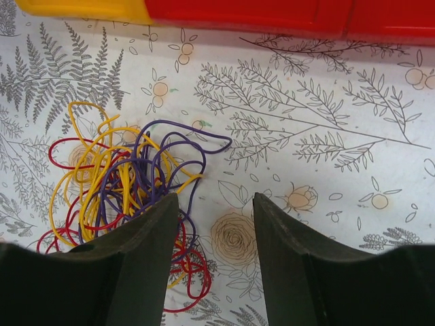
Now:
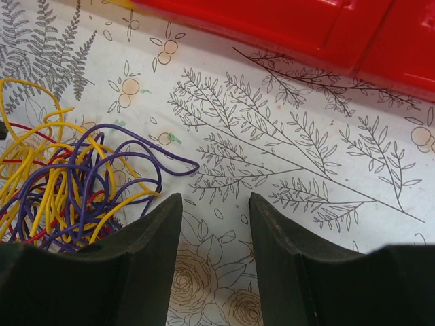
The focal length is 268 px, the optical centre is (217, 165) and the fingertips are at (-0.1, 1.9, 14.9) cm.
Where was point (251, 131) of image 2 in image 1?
[268, 104]
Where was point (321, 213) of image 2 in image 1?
[340, 159]
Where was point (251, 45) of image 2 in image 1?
[255, 32]
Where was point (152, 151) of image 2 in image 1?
[189, 138]
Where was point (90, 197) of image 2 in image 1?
[154, 182]
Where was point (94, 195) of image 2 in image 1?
[154, 181]
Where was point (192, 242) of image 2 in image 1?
[236, 205]
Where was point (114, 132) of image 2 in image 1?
[155, 128]
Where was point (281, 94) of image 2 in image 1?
[287, 68]
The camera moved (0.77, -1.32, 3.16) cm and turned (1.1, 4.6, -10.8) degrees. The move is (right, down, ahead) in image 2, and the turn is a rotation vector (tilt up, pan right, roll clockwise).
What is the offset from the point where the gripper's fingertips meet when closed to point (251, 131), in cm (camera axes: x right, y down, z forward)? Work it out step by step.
Match in image 1: (268, 104)
Lens distortion: small, but the point shifts too little to triangulate reliably
Estimated depth ≈ 15.5 cm
Right of the camera = (x - centre x) * depth / focal length = (251 - 217) * 15.5 / 268 = 2.0 cm
Down from the camera = (y - centre y) * depth / focal length = (131 - 165) * 15.5 / 268 = -2.0 cm
From the fingertips = (right, down, depth) - fingertips = (2.0, -2.0, 15.5) - (-0.1, 1.9, 14.9) = (2.1, -3.9, 0.6) cm
If I closed now, would that point be between the fingertips? no
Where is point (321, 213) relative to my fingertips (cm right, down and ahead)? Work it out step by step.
Match in image 1: (340, 159)
Lens distortion: small
Corrected for the turn = (340, 159) rotated by (-1.1, -4.6, 10.8) degrees = (314, 185)
Shift in y = 185 - 213 = -28 px
Pixels from centre = 185 - 165 = 20 px
Depth = (focal length * move down - pixels from centre * move ahead) / shift = (268 * (-1.32) - 20 * 3.16) / (-28) = (-353.76 - 63.2) / (-28) = -416.96 / (-28) = 14.9 cm
Right of the camera = (x - centre x) * depth / focal length = (321 - 217) * 14.9 / 268 = 5.8 cm
Down from the camera = (y - centre y) * depth / focal length = (213 - 165) * 14.9 / 268 = 2.7 cm
From the fingertips = (right, down, depth) - fingertips = (5.8, 2.7, 14.9) - (-0.1, 1.9, 14.9) = (5.9, 0.8, 0.0) cm
If I closed now, would that point be between the fingertips? no
